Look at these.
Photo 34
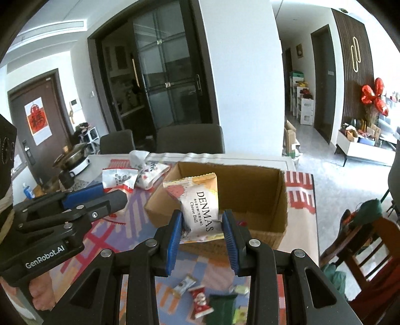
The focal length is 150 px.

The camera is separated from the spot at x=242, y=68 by 1.0 metres.
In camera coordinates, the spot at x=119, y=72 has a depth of 2.0 metres.
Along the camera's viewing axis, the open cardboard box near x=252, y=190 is 0.3 metres out.
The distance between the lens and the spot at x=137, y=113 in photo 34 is 2.4 metres.
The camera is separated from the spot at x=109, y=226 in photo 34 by 0.4 metres.
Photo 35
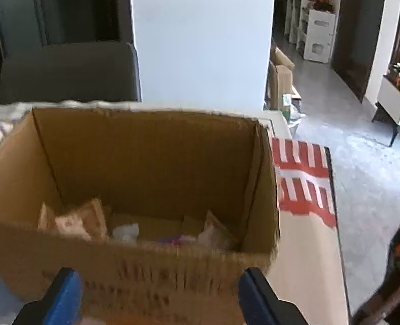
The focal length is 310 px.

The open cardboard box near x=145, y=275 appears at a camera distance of 0.2 metres.
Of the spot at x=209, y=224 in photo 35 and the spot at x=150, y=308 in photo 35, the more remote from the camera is the spot at x=209, y=224 in photo 35.
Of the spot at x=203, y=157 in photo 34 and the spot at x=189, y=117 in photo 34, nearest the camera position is the spot at x=203, y=157 in photo 34.
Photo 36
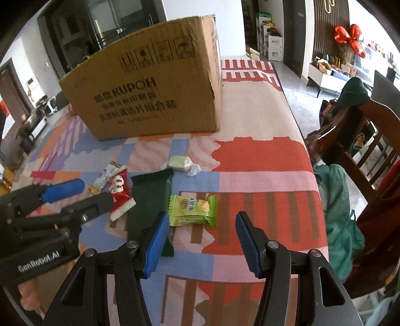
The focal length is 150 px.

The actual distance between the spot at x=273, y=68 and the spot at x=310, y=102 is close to 1.6 metres.
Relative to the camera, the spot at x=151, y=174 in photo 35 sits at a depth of 0.3 metres.
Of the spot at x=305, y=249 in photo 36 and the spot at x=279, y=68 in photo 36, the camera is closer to the spot at x=305, y=249 in photo 36.
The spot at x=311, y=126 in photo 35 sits 2.1 metres from the camera.
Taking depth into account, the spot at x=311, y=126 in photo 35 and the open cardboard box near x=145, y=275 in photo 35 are 2.1 metres apart.
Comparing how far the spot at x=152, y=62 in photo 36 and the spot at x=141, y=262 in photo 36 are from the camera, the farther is the spot at x=152, y=62 in photo 36.
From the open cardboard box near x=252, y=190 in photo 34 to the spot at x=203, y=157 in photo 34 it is 0.4 metres.
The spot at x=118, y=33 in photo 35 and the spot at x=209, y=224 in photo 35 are 1.2 metres apart.
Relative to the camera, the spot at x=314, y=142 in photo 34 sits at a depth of 2.1 metres.
